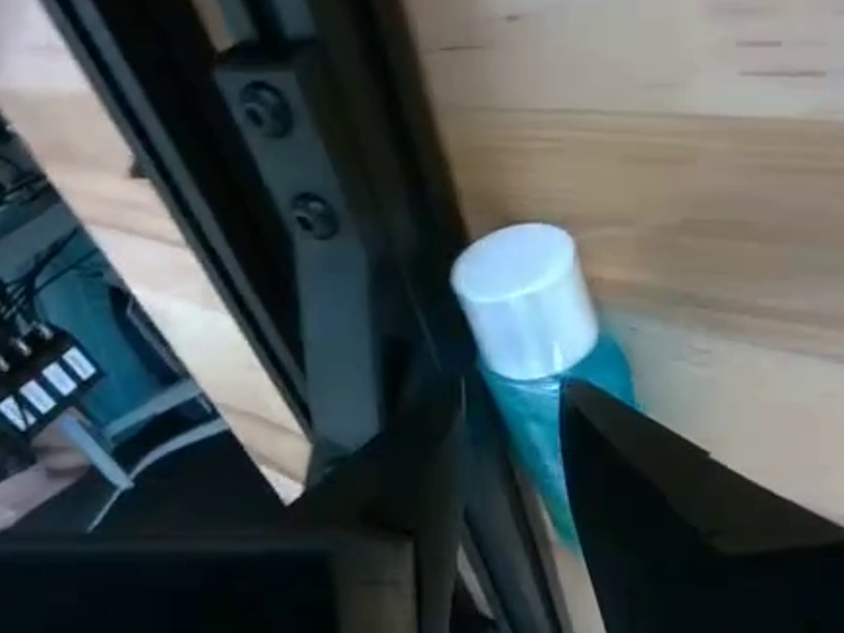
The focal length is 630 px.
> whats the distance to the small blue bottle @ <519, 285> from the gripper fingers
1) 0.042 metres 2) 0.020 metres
2
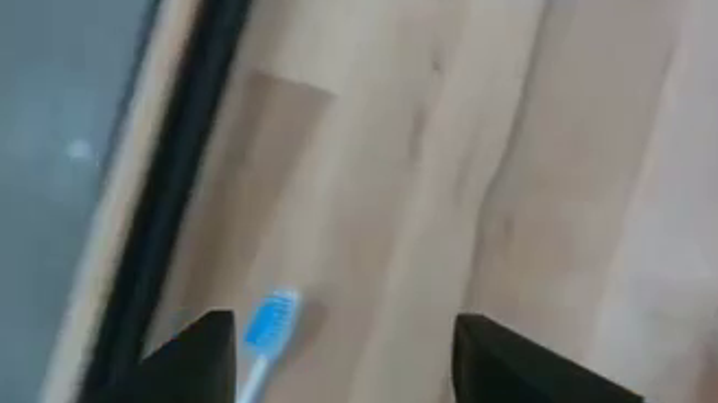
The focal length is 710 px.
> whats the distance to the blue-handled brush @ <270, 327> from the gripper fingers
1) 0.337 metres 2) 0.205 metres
2
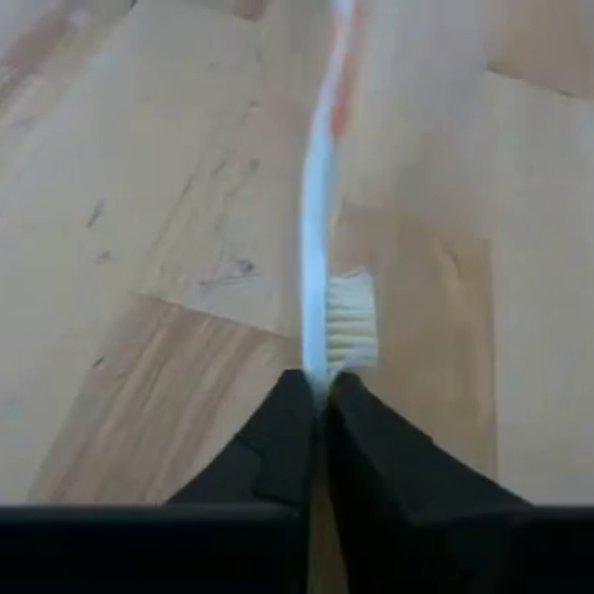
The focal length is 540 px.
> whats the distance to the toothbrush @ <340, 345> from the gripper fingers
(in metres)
0.011 metres
